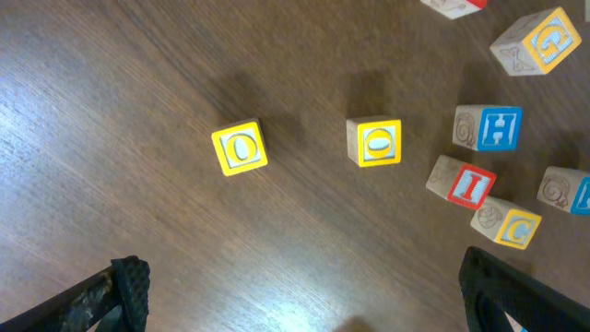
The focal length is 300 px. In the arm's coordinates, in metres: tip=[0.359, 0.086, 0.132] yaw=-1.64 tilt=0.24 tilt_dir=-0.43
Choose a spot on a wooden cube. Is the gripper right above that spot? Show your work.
Wooden cube: pixel (541, 38)
Spot straight below the gripper: (277, 168)
Gap right in the picture ≈ 0.172 m
Gap up in the picture ≈ 0.093 m
Picture right, in the arm's axes = (cos(yaw), sin(yaw)) = (cos(-1.64), sin(-1.64)) = (-0.069, -0.998)
Picture up, in the arm's axes = (-sin(yaw), cos(yaw)) = (0.998, -0.069)
Move = gap right × picture right + gap up × picture up = 0.172 × (-0.069, -0.998) + 0.093 × (0.998, -0.069) = (0.081, -0.178) m
New position = tip + move = (0.359, 0.086) + (0.081, -0.178) = (0.440, -0.092) m
Distance to move = √(0.081² + (-0.178)²) = 0.196 m
Lined up (within 0.02 m)? 0.196 ≥ 0.02, so no
